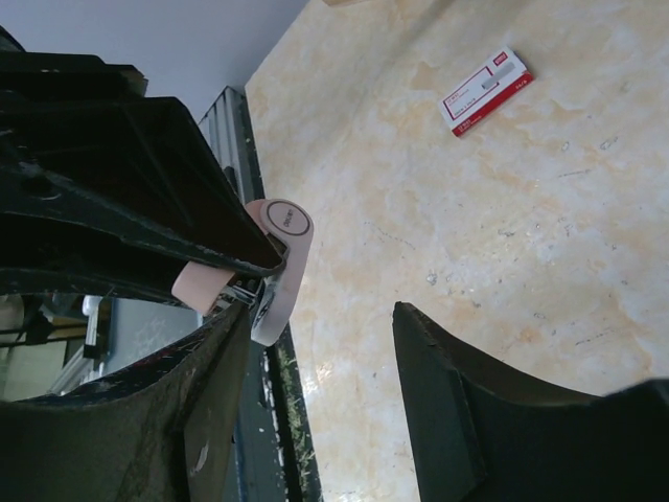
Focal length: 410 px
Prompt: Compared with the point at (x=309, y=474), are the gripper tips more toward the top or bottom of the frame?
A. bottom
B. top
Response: B. top

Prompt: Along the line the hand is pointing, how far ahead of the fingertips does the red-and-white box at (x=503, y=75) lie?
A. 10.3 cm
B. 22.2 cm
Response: B. 22.2 cm

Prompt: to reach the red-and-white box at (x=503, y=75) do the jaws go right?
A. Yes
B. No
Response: A. Yes

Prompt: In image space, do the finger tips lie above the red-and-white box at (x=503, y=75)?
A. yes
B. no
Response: B. no

